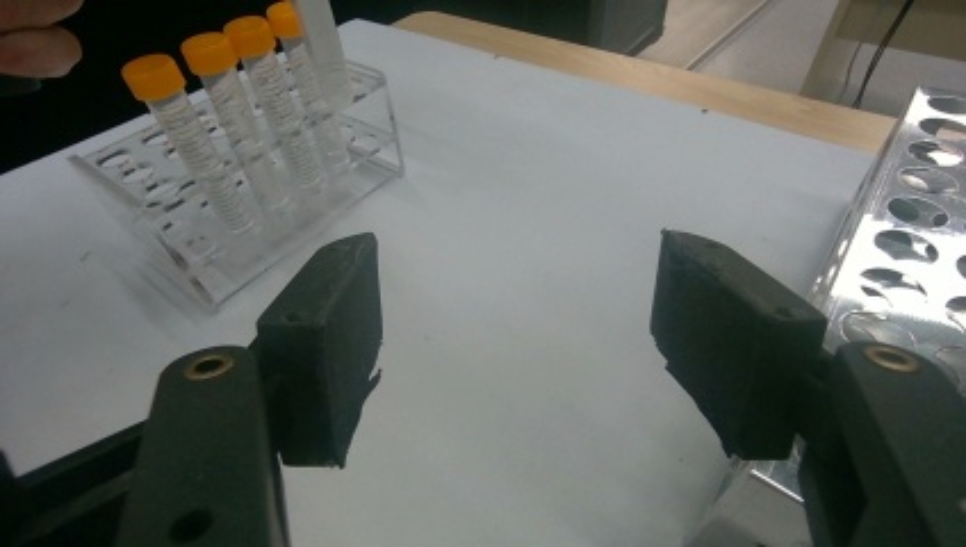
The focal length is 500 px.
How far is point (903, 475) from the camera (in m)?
0.051
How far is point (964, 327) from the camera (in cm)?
14.9
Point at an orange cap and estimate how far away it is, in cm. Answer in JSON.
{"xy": [151, 76], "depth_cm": 20.2}
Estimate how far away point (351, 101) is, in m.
0.286
